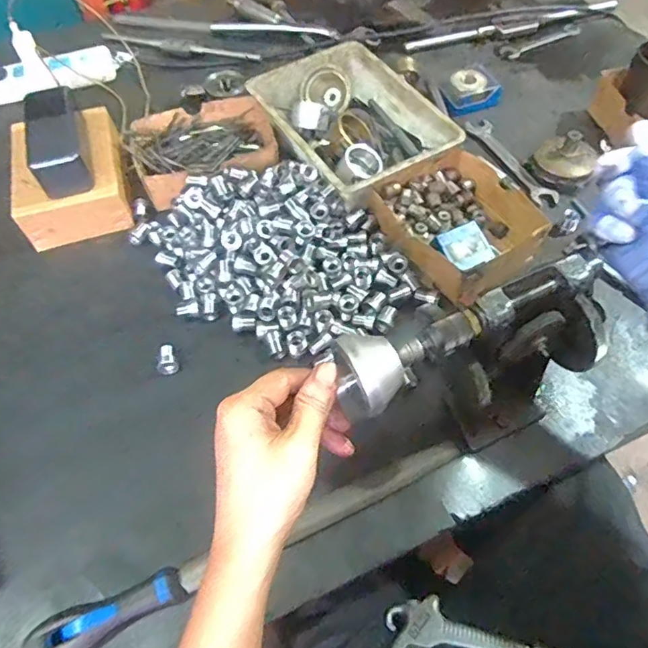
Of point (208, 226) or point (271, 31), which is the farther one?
point (271, 31)

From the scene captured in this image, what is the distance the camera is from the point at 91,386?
51.8 centimetres

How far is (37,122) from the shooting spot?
60.5 centimetres

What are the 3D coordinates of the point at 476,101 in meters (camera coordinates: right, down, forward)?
(0.212, -0.311, 0.720)

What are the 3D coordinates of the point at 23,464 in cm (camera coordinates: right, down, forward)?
(-27.5, 12.8, 48.0)

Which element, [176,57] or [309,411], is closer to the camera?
[309,411]

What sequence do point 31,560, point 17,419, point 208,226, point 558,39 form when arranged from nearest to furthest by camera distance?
point 31,560 → point 17,419 → point 208,226 → point 558,39

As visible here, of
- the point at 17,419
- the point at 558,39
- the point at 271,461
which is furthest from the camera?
the point at 558,39

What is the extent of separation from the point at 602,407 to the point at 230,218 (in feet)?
1.41

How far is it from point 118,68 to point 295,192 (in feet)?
1.42

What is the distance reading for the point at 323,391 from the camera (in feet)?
1.01

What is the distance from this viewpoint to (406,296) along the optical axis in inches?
21.44

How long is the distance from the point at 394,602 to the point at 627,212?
16.39 inches

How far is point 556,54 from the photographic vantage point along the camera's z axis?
2.623 ft

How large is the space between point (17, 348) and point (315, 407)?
40.5 cm

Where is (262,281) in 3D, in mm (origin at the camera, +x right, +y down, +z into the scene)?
(-67, -47, 563)

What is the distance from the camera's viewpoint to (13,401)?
51.8 centimetres

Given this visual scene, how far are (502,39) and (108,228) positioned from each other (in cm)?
67.7

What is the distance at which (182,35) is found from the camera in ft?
2.89

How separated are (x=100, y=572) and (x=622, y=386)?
1.624 feet

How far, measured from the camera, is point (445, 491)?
448 millimetres

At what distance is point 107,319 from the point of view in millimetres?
563
